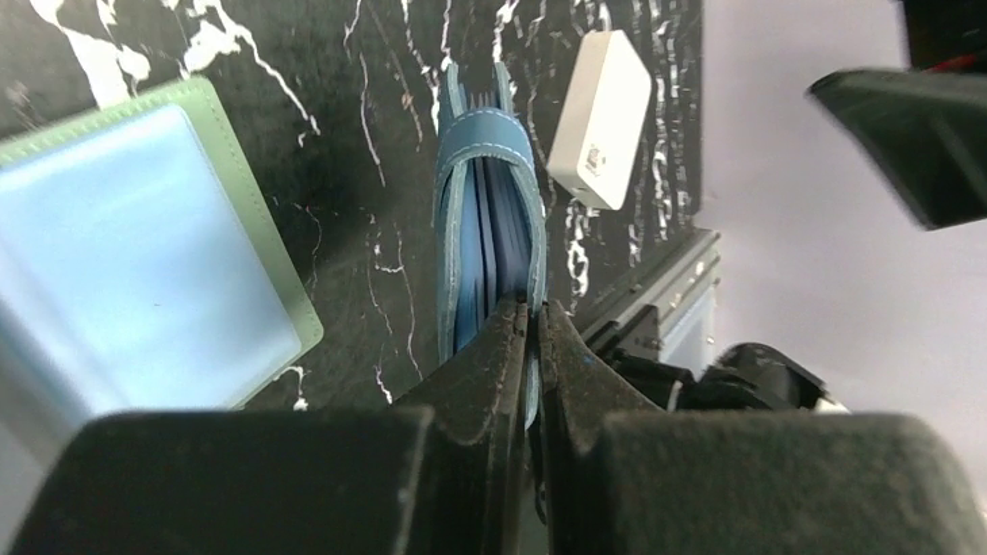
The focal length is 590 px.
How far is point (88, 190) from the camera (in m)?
0.152
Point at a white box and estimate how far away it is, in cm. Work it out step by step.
Position in the image: (609, 90)
Edge pixels: (581, 201), (623, 32)
Size in pixels = sqrt((623 - 581)^2 + (201 - 32)^2) = 174 px
Real size ≈ 11.4 cm
Depth = focal length * real size / size in pixels = 590 * 11.4 / 174 = 38.7 cm
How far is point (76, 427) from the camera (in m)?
0.158
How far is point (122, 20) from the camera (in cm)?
16.2
